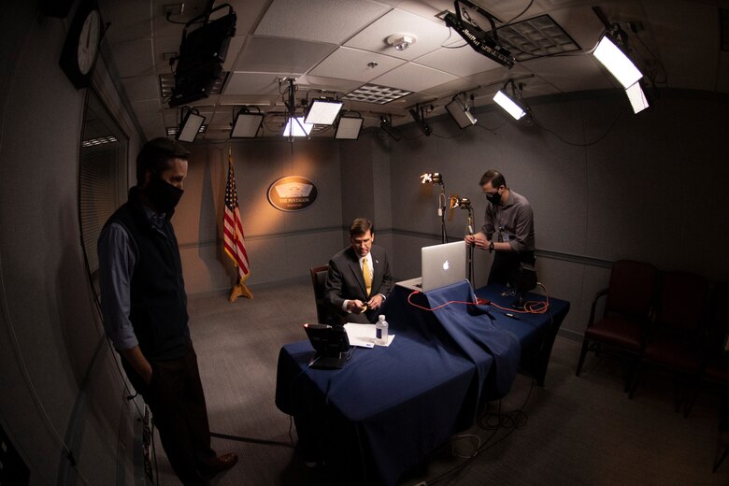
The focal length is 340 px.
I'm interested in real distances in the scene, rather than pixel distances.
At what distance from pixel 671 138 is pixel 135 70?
465 centimetres

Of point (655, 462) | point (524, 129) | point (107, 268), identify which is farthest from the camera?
point (524, 129)

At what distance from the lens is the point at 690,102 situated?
2.99m

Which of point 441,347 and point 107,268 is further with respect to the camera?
point 441,347

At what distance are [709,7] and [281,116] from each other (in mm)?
4285

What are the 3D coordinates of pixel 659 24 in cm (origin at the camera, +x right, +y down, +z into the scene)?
(170, -126, 198)

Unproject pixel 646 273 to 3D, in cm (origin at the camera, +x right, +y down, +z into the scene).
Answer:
(267, 29, 324)

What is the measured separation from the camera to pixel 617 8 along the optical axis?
6.30ft

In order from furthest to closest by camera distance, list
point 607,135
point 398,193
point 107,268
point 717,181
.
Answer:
point 398,193, point 607,135, point 717,181, point 107,268

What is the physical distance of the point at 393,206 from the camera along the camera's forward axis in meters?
6.48

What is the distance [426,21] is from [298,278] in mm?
5599

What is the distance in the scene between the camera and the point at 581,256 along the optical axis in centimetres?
386

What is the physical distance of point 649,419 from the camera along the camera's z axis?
2.60 meters

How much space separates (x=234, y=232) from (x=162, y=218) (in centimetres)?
435

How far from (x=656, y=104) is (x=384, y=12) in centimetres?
281

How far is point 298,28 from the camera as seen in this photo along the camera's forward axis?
225 centimetres

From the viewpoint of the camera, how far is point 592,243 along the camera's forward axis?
3764 millimetres

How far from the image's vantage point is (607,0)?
1838 mm

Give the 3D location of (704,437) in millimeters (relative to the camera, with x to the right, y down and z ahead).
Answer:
(2379, 1365, 2400)

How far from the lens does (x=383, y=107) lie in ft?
15.8

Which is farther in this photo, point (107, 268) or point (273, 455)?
point (273, 455)

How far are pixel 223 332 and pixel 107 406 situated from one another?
2.98m

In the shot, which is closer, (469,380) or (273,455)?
(469,380)
